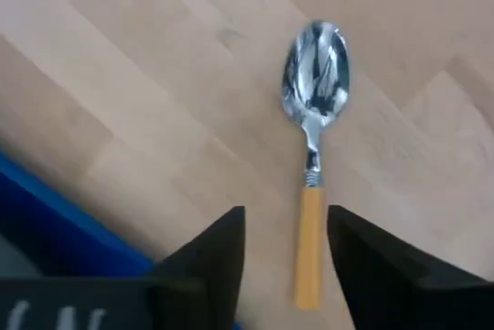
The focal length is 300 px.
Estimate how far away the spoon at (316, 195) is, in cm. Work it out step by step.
True span ≈ 19.2 cm
Edge pixels: (316, 21), (316, 308)
Apparent span = 308 - 21 = 287 px
Depth = focal length × true span / apparent span = 300 × 19.2 / 287 = 20.1 cm
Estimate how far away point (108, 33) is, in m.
0.185
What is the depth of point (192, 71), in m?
0.187
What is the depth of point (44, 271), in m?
0.208
